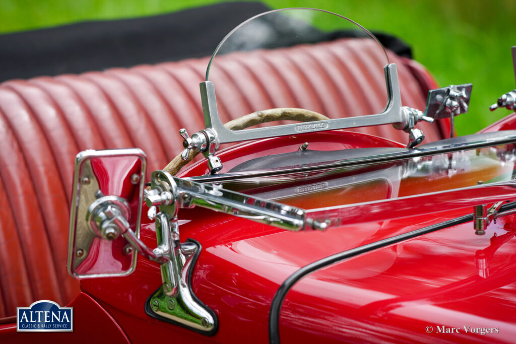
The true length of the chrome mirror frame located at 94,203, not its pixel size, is 15.4 centimeters.
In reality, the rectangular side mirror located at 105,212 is 8.4 centimeters wide.
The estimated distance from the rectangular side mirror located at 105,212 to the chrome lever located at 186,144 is 20.8 centimeters.
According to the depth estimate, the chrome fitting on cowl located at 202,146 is 113.2 centimeters from the camera.
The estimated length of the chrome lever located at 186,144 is 4.4 centimeters.
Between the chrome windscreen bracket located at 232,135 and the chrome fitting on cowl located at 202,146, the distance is 4.6 centimeters.
